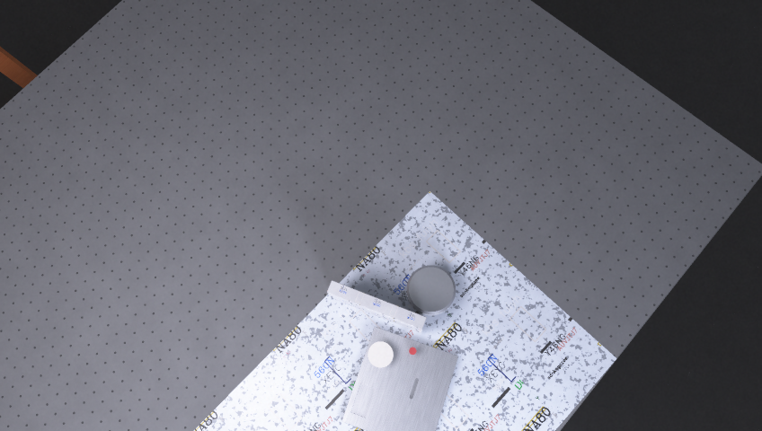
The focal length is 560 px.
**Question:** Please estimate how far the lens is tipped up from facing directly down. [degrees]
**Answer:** 15 deg

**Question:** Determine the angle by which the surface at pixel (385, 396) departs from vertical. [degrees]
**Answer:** 90 deg

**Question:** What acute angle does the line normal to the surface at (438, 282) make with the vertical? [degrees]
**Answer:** 0 deg

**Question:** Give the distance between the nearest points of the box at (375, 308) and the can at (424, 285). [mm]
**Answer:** 11 mm

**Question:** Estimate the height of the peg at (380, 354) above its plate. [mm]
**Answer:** 15 mm

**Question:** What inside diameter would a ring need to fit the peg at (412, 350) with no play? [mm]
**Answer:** 12 mm

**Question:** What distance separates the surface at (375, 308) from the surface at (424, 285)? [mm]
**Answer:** 118 mm

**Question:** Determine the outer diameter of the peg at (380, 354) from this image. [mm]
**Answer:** 43 mm

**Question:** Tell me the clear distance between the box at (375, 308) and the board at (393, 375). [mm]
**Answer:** 15 mm

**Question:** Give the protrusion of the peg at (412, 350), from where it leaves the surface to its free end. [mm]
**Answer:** 16 mm

